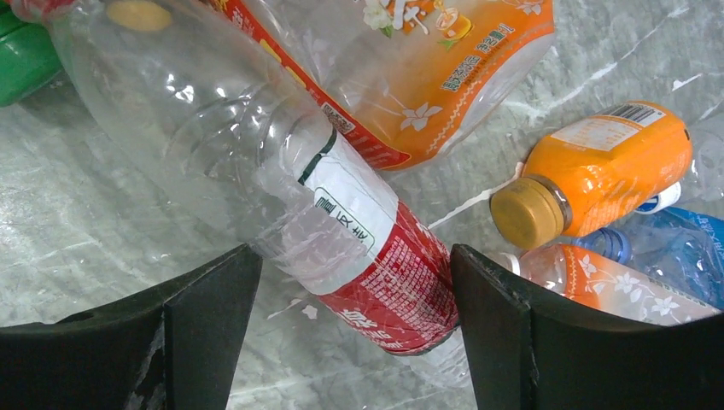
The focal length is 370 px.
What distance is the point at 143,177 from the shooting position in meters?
0.152

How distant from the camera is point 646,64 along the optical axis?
0.295 metres

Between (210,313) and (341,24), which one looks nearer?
(210,313)

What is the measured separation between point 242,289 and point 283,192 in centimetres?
4.2

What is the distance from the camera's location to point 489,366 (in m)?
0.099

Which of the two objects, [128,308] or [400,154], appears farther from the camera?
[400,154]

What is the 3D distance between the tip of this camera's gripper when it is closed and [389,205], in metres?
0.032

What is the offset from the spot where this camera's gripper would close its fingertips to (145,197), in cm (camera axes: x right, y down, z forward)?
(-8.7, -2.1, 0.4)

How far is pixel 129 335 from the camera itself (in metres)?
0.068

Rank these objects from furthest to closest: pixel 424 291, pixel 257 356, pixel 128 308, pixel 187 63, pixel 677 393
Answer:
pixel 257 356 > pixel 424 291 > pixel 187 63 > pixel 128 308 > pixel 677 393

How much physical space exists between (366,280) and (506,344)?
0.154ft

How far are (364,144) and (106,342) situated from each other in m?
0.098

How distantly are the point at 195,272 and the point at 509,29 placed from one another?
0.144 m

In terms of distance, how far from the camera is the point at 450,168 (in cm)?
21.9

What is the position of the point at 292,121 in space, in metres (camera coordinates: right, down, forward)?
(-0.022, -0.024, 0.109)

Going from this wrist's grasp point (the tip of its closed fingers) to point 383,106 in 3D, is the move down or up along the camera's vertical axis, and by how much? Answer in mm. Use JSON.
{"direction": "up", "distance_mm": 55}

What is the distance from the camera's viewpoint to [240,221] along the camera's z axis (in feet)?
0.371

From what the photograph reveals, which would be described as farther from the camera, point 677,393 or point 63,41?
point 63,41

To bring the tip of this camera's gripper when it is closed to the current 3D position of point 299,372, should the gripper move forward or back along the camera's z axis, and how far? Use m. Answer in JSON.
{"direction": "forward", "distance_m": 0.039}

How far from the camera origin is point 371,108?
136 millimetres

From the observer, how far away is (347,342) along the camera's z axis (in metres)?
0.199

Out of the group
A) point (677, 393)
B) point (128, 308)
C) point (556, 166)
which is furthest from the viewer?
point (556, 166)

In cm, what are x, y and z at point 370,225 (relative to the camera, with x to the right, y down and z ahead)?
(0.0, 0.7, 11.7)

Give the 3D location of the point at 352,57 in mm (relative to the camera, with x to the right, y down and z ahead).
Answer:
(-6, -54, 137)

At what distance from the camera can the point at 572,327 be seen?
6.1cm

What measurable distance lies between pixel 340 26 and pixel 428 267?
0.093 m
